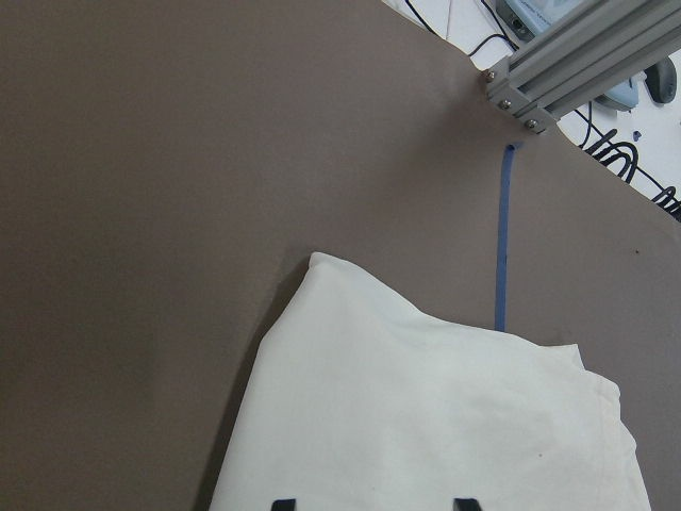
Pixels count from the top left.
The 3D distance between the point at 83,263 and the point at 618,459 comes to 38.6 cm.
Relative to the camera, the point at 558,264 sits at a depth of 40.1 cm.
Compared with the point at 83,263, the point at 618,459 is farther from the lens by 16.0 cm.
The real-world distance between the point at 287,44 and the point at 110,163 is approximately 14.2 cm.
